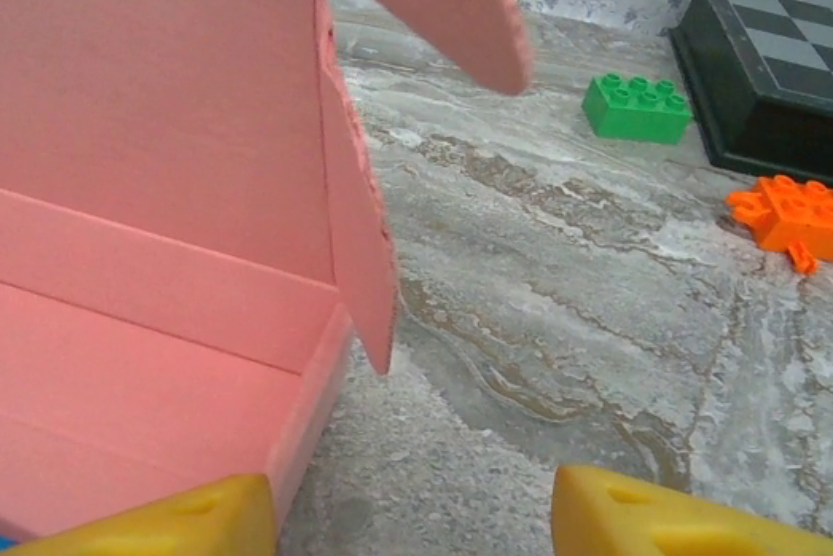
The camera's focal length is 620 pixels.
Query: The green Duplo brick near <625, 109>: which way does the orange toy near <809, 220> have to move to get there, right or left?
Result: left
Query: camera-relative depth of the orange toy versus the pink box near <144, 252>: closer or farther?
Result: farther
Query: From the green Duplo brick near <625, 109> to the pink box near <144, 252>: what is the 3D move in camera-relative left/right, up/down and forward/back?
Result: left by 18.8 cm, down by 7.8 cm and back by 15.1 cm
